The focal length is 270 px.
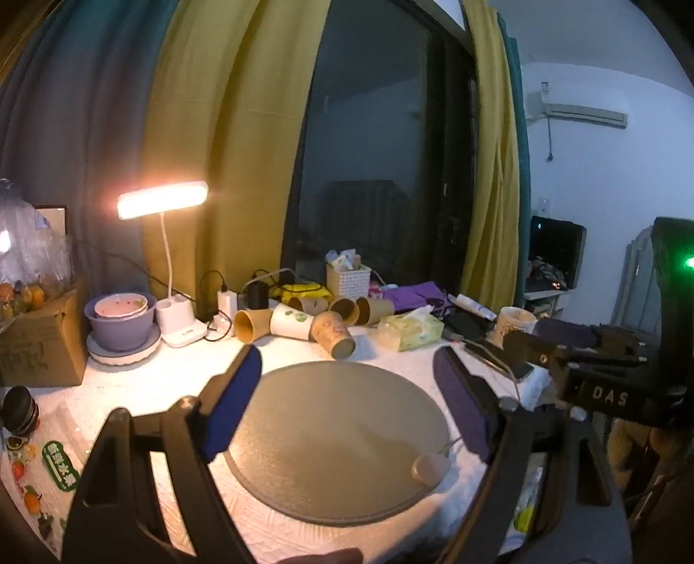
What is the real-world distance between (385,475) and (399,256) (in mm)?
1049

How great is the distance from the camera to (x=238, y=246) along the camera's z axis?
574 millimetres

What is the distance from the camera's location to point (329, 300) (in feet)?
2.236

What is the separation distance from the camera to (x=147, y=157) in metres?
0.357

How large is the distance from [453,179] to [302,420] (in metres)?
1.228

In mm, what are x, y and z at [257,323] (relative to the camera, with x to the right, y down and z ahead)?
(-175, 86, 507)

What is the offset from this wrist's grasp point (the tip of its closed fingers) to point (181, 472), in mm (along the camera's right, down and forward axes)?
(-44, 17, -83)

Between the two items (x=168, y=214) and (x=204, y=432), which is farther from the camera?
(x=168, y=214)

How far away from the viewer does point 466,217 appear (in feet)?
3.795

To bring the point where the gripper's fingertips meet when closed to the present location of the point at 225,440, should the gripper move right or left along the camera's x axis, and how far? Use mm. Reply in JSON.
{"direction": "left", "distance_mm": 45}

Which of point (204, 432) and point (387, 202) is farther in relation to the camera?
point (387, 202)

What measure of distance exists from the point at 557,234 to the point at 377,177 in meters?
1.429

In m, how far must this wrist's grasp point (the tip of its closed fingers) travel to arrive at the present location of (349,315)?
0.531

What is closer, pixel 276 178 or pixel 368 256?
pixel 276 178

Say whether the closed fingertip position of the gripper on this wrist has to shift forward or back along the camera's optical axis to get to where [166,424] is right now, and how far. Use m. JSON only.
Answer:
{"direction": "back", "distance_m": 0.068}

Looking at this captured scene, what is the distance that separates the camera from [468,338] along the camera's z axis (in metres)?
0.561

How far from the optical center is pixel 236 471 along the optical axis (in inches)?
8.73

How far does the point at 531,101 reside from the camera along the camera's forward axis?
57.04 inches

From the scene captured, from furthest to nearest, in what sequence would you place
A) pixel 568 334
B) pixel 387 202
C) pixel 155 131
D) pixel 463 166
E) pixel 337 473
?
pixel 463 166
pixel 387 202
pixel 155 131
pixel 337 473
pixel 568 334

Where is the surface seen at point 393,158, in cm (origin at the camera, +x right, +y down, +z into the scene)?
(19.8, -50.0, 99.4)

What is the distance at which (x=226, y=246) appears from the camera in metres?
0.555

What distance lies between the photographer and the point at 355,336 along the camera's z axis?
0.594m

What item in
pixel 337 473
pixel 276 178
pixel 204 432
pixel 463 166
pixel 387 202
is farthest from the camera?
pixel 463 166

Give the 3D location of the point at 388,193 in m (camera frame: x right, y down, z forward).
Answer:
(0.180, -0.356, 1.034)

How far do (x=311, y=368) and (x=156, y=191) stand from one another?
388 millimetres

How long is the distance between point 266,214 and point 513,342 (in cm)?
56.6

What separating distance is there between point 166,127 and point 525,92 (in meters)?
2.585
